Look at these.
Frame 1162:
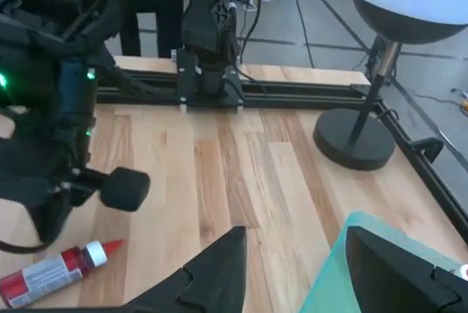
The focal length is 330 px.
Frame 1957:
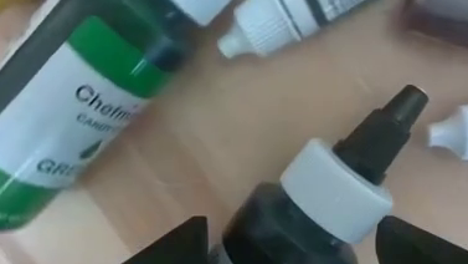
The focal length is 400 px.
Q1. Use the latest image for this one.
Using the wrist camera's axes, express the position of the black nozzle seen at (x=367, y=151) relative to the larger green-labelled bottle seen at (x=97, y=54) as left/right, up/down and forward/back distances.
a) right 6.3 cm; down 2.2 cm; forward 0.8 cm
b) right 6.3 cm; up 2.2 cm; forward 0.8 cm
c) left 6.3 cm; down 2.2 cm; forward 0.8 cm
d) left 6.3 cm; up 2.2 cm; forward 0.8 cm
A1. a) right 6.3 cm; down 2.2 cm; forward 0.8 cm

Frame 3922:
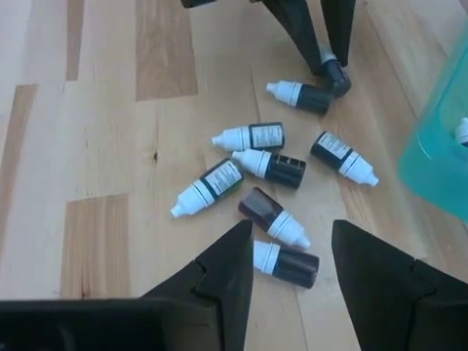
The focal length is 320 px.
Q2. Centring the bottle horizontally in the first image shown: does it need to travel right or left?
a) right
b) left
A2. a) right

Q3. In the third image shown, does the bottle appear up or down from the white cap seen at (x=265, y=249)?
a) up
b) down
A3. a) up

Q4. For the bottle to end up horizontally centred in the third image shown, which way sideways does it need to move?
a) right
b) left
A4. b) left

